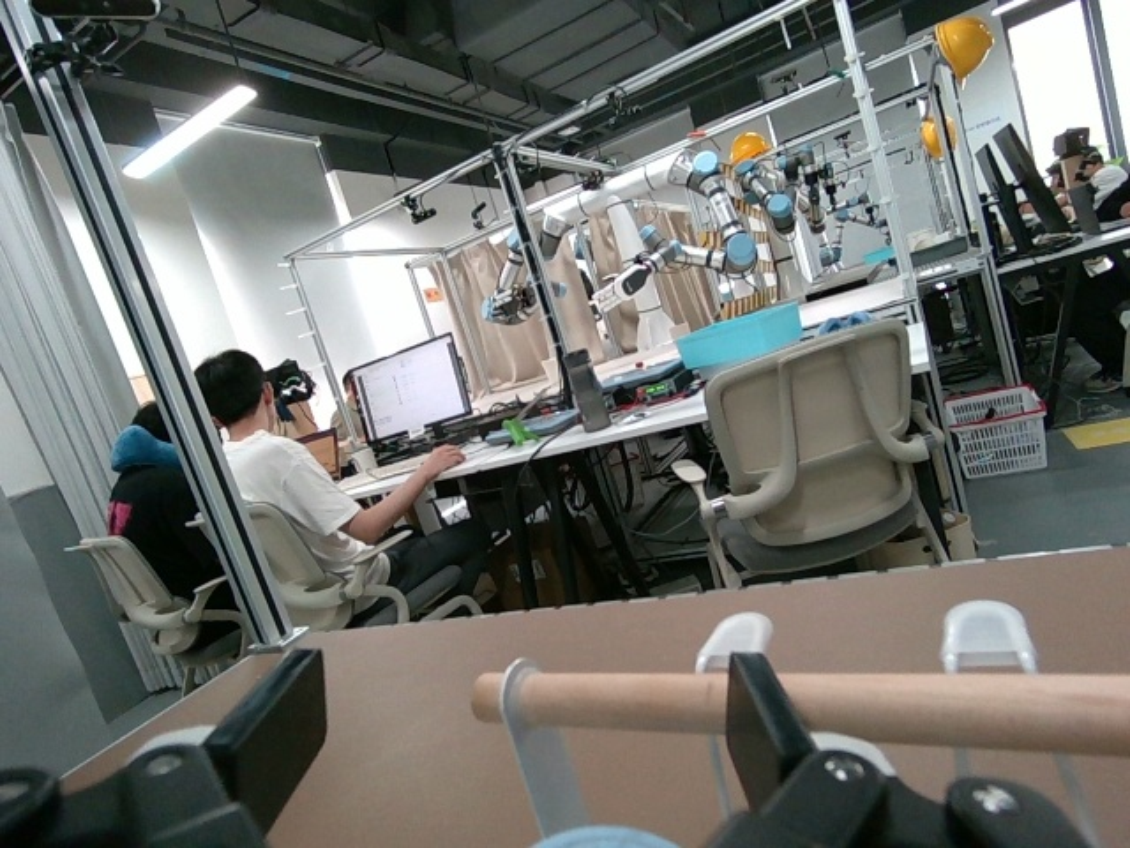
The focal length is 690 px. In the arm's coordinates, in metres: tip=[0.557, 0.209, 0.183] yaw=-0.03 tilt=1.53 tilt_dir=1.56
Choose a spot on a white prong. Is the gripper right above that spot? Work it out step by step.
White prong: at (541, 762)
Going straight down, the gripper lands: below the picture
Error right in the picture ≈ -0.008 m
Error up in the picture ≈ 0.019 m
Picture right, in the arm's axes = (cos(yaw), sin(yaw)) = (cos(-0.03), sin(-0.03)) = (1.000, -0.030)
Picture up, in the arm's axes = (-sin(yaw), cos(yaw)) = (0.030, 1.000)
Move = error right · picture right + error up · picture up = -0.008 · (1.000, -0.030) + 0.019 · (0.030, 1.000) = (-0.007, 0.019) m
New position = tip + move = (0.557, 0.209) + (-0.007, 0.019) = (0.550, 0.228) m
Distance to move = √((-0.007)² + 0.019²) = 0.02025 m
Lined up (within 0.02 m)? 0.02025 ≥ 0.02, so no
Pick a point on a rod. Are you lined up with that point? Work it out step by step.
Rod: at (883, 702)
Going straight down, the gripper lands: below the picture
Error right in the picture ≈ 0.072 m
Error up in the picture ≈ -0.031 m, ignoring height (the point only appears above the landing spot because of the viewpoint)
Picture right, in the arm's axes = (cos(yaw), sin(yaw)) = (cos(-0.03), sin(-0.03)) = (1.000, -0.030)
Picture up, in the arm's axes = (-sin(yaw), cos(yaw)) = (0.030, 1.000)
Move = error right · picture right + error up · picture up = 0.072 · (1.000, -0.030) + (-0.031) · (0.030, 1.000) = (0.071, -0.033) m
New position = tip + move = (0.557, 0.209) + (0.071, -0.033) = (0.628, 0.176) m
Distance to move = √(0.071² + (-0.033)²) = 0.078 m
Lined up (within 0.02 m)? 0.078 ≥ 0.02, so no
